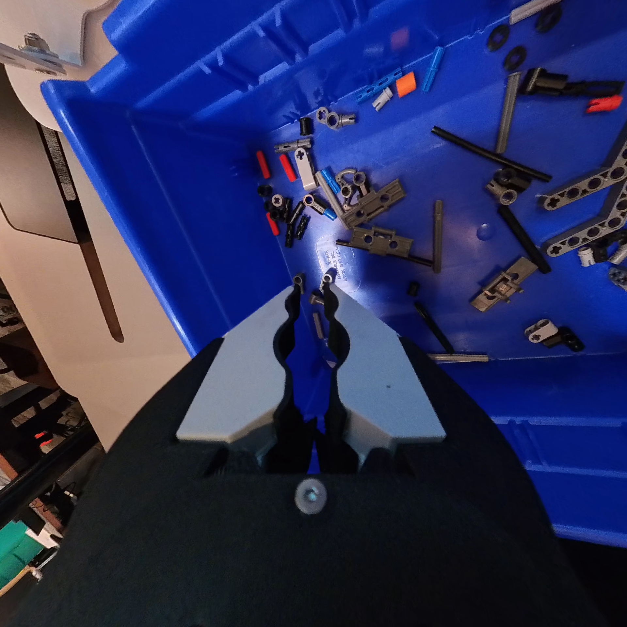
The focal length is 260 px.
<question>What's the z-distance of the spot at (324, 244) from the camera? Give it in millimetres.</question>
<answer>Roughly 186 millimetres.</answer>
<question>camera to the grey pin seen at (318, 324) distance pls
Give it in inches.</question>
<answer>Roughly 8.4 inches.</answer>
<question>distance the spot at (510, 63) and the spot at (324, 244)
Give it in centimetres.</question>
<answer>Roughly 12.3 centimetres.</answer>
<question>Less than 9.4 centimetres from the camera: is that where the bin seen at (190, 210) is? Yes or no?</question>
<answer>No.</answer>
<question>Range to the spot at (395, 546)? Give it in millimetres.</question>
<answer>Roughly 43 millimetres.</answer>
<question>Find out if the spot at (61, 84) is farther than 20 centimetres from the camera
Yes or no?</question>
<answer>No.</answer>
